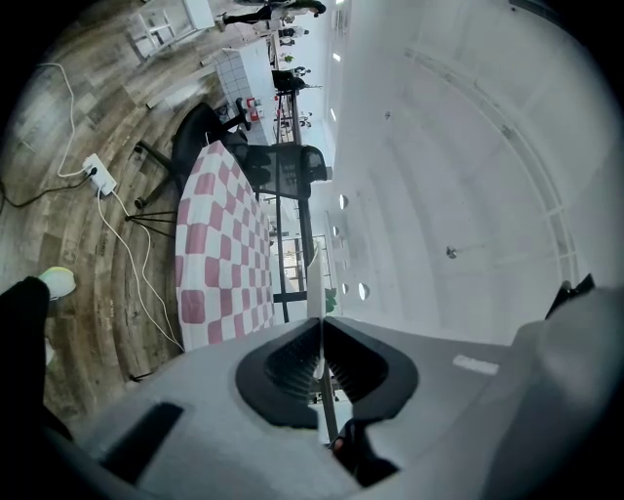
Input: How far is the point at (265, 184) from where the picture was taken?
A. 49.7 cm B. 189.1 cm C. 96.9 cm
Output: C
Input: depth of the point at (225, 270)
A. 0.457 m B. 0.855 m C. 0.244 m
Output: A
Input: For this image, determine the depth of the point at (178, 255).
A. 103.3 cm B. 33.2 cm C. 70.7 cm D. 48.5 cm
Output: B
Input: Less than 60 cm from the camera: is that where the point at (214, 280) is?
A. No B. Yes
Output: B
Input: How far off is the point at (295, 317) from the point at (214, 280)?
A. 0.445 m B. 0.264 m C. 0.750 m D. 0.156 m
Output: C
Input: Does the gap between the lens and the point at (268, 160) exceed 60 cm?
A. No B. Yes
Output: B
